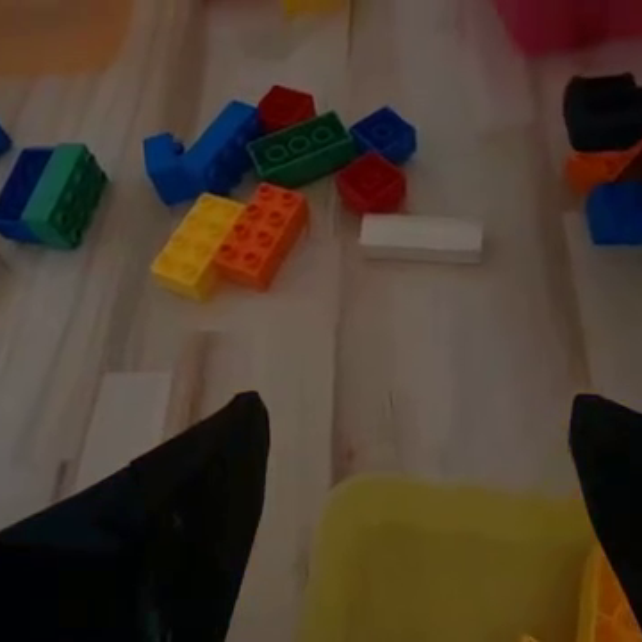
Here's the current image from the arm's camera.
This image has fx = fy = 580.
**How long is the green brick located at [304, 152] at its longest point (inches)?**
Best guess, 2.6 inches.

**How far into the scene is the studded yellow brick located at [184, 270], counting from the camera (inches)?**
About 13.2 inches from the camera.

**How wide is the small blue brick located at [382, 132] where the fingers would close on it (inches)?**
Looks like 1.5 inches.

